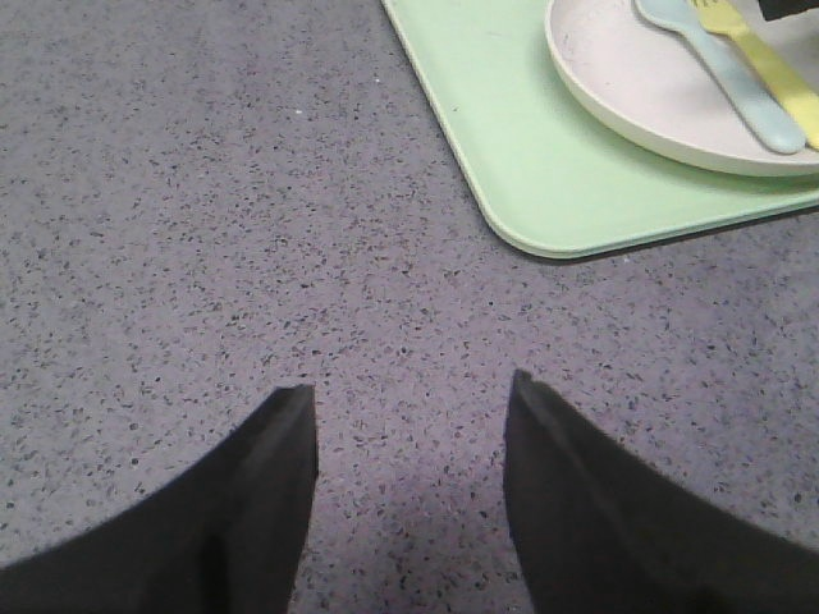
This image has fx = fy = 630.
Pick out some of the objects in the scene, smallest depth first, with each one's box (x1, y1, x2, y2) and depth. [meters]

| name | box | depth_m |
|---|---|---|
| green tray | [383, 0, 819, 258] | 0.316 |
| light blue plastic spoon | [635, 0, 806, 155] | 0.336 |
| yellow plastic fork | [691, 0, 819, 150] | 0.347 |
| white plate | [545, 0, 819, 177] | 0.361 |

